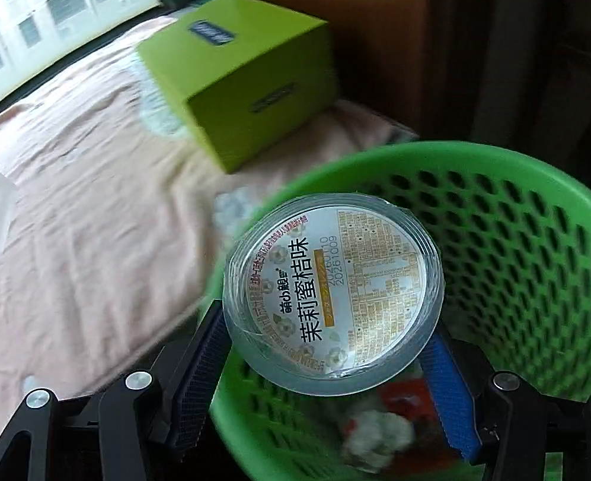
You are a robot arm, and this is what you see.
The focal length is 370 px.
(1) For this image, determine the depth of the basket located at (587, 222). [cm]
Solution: approx. 18.9 cm
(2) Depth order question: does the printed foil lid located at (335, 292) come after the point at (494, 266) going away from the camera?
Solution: nope
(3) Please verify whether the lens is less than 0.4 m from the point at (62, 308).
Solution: yep
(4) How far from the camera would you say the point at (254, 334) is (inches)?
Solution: approx. 4.3 in
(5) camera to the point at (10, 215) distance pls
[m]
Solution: approx. 0.360 m
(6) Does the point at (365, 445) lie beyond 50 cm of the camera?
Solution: nope
